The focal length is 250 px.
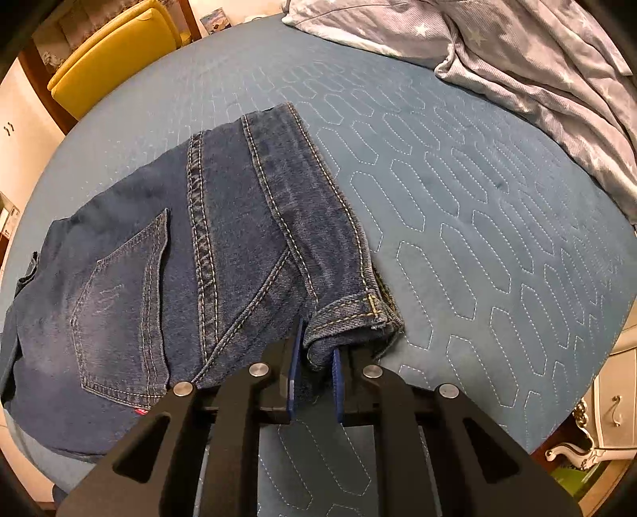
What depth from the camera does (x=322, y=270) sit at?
0.383ft

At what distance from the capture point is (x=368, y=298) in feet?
0.334

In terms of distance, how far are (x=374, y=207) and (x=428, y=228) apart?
0.041 meters

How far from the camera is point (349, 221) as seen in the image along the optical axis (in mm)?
123

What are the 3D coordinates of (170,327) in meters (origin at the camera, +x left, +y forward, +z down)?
(0.089, 0.123, 0.038)

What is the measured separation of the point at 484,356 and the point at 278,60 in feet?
1.671

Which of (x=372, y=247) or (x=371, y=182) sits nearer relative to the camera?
(x=372, y=247)

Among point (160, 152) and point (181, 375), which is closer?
point (181, 375)

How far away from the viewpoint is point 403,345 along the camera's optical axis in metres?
0.126

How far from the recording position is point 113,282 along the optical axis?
13.7 centimetres

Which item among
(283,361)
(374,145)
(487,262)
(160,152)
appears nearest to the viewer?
(283,361)

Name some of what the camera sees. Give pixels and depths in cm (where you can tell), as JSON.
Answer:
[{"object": "blue quilted bed cover", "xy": [478, 223], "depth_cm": 15.3}, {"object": "leg hems", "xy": [350, 318], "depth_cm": 9.7}, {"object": "yellow chair", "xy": [112, 52]}, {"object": "crumpled grey star-print duvet", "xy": [538, 60]}, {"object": "white ornate cabinet", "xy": [613, 410]}]

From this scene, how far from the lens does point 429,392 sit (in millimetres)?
69

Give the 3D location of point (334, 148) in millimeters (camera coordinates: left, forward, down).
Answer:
(-12, 194, -99)

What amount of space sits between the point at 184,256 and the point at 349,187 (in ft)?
0.405

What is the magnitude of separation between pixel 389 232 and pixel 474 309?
0.075 meters

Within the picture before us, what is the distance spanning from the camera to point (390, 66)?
0.910ft

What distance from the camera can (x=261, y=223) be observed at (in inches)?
5.20
